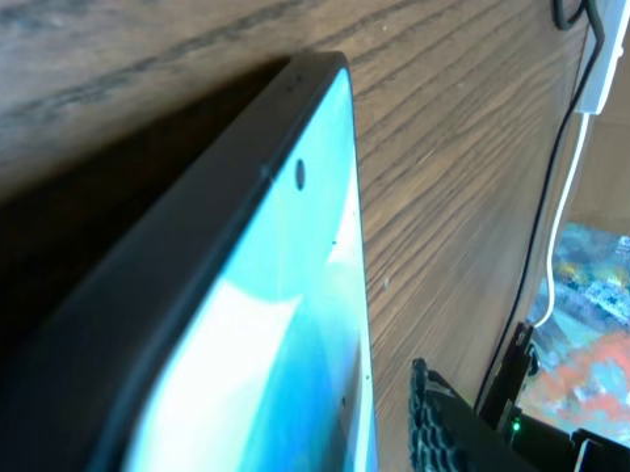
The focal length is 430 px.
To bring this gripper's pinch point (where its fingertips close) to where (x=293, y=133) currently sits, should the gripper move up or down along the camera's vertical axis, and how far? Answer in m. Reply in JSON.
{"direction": "up", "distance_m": 0.048}

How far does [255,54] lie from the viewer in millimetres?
68

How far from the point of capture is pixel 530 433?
0.40m

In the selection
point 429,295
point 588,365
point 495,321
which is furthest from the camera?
point 588,365

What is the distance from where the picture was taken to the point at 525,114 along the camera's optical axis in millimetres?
236

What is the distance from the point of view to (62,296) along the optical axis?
0.179 feet

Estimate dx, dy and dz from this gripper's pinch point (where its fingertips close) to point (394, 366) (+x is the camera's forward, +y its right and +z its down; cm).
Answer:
(6.9, 2.3, 1.7)

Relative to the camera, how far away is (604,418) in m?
1.03

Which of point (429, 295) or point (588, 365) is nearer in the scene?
point (429, 295)

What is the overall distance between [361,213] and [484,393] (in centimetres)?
39.2

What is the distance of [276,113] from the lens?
63 mm

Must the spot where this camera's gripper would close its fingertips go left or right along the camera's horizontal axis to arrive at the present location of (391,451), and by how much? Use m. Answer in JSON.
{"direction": "right", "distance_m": 0.028}

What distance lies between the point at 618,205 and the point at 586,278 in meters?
0.20

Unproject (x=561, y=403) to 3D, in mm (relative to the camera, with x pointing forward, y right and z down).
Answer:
(1086, 664, 452)

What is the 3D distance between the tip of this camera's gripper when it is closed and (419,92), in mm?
80

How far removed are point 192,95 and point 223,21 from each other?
0.038 ft

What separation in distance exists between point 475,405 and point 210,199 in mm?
407

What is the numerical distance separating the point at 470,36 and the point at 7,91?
0.13 metres

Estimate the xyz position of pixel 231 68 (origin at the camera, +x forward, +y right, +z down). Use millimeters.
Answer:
(65, -12, -25)

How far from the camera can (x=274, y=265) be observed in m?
0.06

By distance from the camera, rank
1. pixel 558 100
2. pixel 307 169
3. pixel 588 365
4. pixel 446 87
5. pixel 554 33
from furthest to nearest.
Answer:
pixel 588 365 > pixel 558 100 > pixel 554 33 > pixel 446 87 > pixel 307 169

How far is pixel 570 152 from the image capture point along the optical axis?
442 mm

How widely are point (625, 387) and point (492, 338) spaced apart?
2.845 feet

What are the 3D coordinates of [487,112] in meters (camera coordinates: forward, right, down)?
(0.173, 0.073, -0.052)

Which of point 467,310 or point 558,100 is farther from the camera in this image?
point 558,100

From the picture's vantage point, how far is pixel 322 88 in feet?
0.22

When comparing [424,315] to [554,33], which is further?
[554,33]
